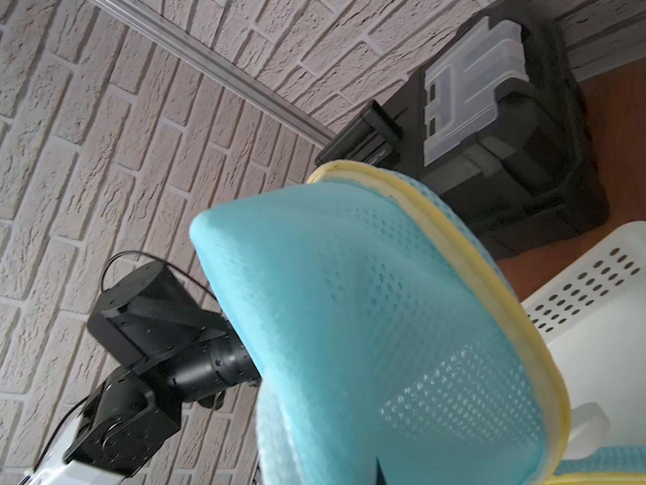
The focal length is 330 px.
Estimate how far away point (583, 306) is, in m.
0.329
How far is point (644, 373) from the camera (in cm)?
29.3
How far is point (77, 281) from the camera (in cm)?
61.0
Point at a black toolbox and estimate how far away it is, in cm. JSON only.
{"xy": [479, 128], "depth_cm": 29.5}
